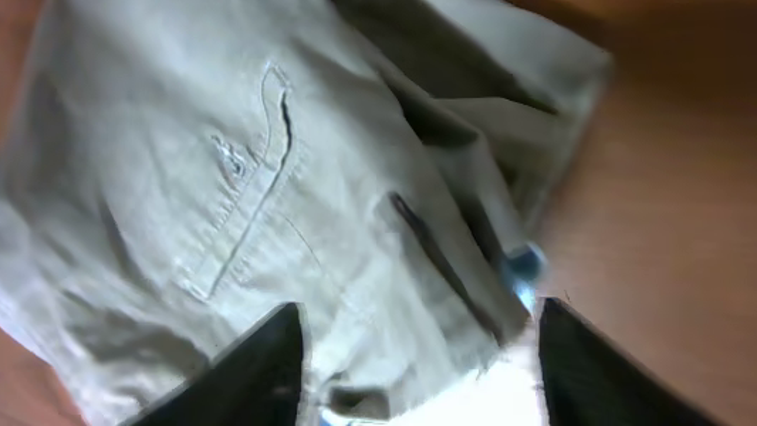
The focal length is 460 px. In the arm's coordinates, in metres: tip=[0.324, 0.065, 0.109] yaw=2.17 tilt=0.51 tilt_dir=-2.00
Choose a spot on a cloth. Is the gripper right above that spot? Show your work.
Cloth: at (300, 115)
Where the gripper would land: (472, 270)
Offset right in the image ≈ -0.070 m
Offset up in the image ≈ 0.056 m
Image right, in the arm's axes = (cos(yaw), sin(yaw)) = (cos(2.17), sin(2.17)) = (-0.564, 0.826)
Image up, in the arm's axes = (-sin(yaw), cos(yaw)) = (-0.826, -0.564)
Move = offset right × image right + offset up × image up = -0.070 × (-0.564, 0.826) + 0.056 × (-0.826, -0.564) = (-0.007, -0.089) m
New position = tip + move = (0.324, 0.065) + (-0.007, -0.089) = (0.317, -0.024) m
Length of the move = √((-0.007)² + (-0.089)²) = 0.089 m
Lined up (within 0.02 m)? 0.089 ≥ 0.02, so no
